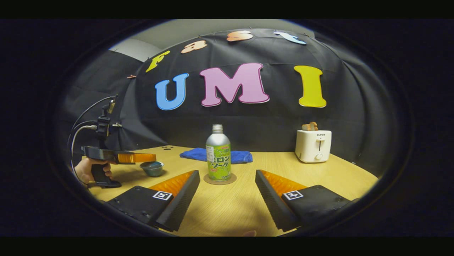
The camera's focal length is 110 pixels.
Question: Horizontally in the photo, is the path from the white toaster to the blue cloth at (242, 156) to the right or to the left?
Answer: Left.

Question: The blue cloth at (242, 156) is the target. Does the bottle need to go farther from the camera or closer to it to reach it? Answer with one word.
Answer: Farther.

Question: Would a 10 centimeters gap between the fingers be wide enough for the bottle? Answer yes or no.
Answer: Yes.

